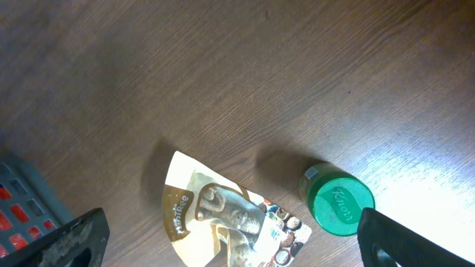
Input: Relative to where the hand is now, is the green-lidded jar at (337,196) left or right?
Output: Right
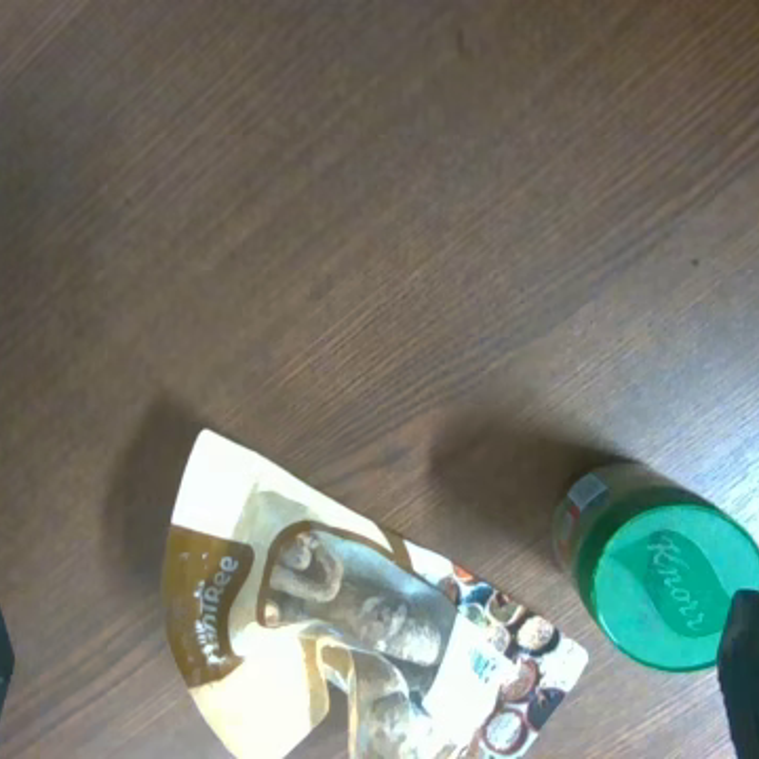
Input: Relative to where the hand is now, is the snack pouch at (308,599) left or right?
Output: Left
